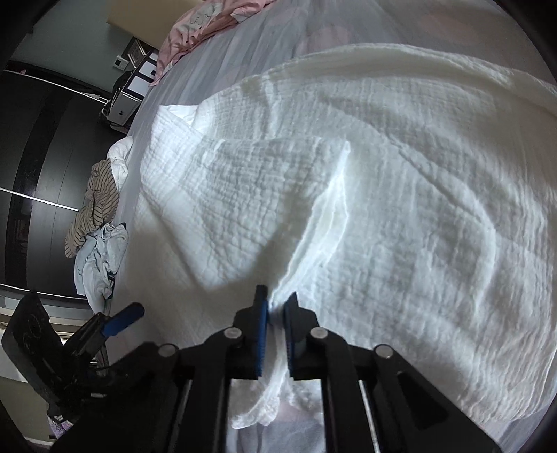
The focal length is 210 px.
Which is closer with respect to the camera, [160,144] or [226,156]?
[226,156]

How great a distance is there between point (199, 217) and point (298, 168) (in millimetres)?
94

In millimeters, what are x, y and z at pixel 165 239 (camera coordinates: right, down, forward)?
(-113, 3, 199)

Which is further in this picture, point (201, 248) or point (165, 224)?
point (165, 224)

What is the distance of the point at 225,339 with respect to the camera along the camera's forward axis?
0.246ft

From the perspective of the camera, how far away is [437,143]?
8.9cm

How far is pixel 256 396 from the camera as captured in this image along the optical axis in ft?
0.38

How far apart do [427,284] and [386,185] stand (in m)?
0.06

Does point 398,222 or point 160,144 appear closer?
point 398,222

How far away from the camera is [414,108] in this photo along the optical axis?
0.10 metres

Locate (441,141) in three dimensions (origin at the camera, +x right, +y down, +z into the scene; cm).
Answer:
(9.6, -5.5, 8.7)

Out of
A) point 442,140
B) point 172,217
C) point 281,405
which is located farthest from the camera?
point 172,217

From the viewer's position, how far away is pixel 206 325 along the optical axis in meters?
0.16

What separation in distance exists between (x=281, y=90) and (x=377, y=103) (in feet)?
0.30

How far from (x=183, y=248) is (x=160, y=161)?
0.339 feet

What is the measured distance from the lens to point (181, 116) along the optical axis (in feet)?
0.71

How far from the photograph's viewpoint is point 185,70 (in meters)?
0.41

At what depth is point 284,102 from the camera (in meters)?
0.16

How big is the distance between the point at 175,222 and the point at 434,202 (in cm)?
19.9

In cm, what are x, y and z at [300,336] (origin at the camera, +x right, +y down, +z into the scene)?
(1.0, 4.1, 8.0)

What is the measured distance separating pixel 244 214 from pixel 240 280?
44mm

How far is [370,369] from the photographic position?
6.4 centimetres

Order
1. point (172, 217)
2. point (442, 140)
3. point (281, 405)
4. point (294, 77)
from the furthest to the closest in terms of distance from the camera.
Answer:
point (172, 217), point (294, 77), point (281, 405), point (442, 140)
